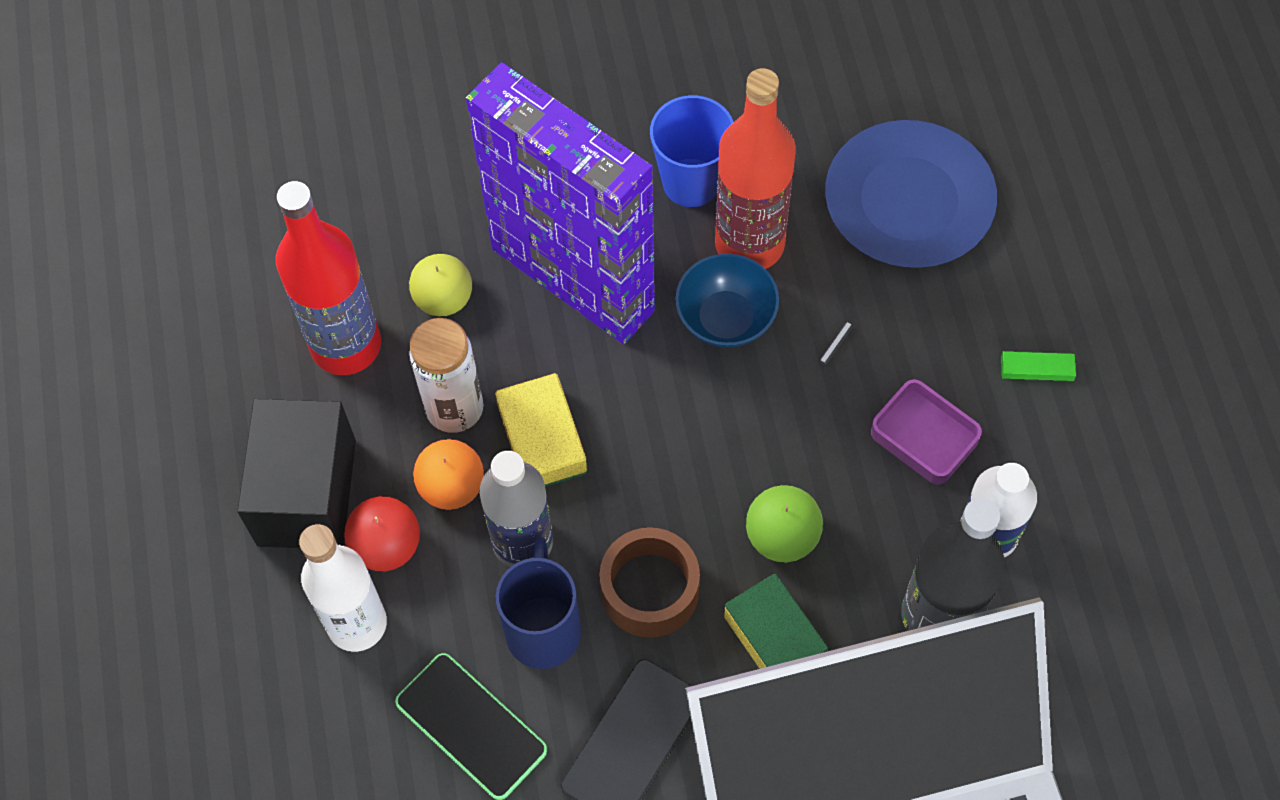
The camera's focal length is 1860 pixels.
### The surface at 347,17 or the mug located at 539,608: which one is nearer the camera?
the mug located at 539,608

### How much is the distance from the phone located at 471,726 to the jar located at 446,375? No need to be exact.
34 centimeters

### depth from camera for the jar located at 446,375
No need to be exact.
181 centimeters

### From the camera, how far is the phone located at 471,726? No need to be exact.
179 centimeters

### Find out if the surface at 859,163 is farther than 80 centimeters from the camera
yep

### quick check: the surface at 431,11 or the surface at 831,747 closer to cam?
the surface at 831,747

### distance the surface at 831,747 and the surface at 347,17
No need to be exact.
102 centimeters

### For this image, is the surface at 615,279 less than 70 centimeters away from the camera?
nope

